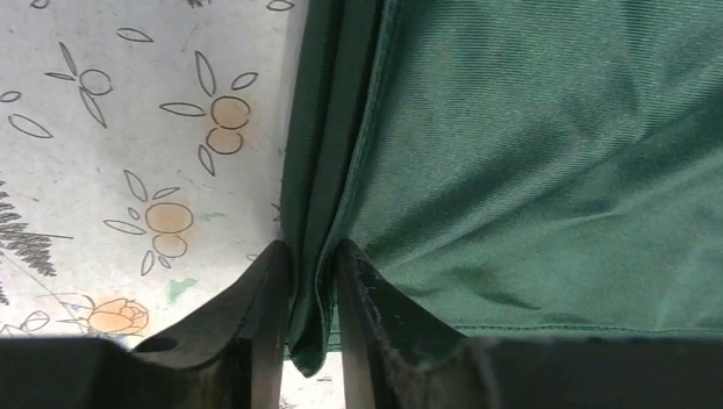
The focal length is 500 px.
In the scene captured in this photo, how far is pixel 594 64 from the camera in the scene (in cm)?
12.9

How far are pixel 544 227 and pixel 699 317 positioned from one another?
0.091 metres

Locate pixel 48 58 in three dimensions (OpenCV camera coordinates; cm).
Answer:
(-7.0, -3.3, 10.5)

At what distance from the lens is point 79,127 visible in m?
0.115

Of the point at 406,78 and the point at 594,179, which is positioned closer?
the point at 406,78

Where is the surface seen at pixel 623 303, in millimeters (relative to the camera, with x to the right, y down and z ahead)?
(93, 35, 188)

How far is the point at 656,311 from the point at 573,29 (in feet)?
0.397

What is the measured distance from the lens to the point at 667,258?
17.8 centimetres

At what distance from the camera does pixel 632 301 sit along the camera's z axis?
0.188 meters

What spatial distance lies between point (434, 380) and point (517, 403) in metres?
0.010

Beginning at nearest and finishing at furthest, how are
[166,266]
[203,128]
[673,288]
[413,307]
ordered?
1. [413,307]
2. [203,128]
3. [166,266]
4. [673,288]

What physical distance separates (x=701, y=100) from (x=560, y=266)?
0.063 metres

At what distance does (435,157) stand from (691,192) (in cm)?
8.4

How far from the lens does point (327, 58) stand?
11.4cm

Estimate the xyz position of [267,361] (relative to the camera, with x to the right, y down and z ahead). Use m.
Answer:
(-0.017, 0.028, 0.088)

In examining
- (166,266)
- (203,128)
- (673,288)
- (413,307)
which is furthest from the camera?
(673,288)

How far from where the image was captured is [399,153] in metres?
0.135

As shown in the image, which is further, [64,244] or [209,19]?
[64,244]

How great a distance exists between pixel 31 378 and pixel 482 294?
158mm

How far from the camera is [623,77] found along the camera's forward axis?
13.2 cm

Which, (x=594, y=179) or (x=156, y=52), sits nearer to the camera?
(x=156, y=52)

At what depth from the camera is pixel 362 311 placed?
9.2 centimetres

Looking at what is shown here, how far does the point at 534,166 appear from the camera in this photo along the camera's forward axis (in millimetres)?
143
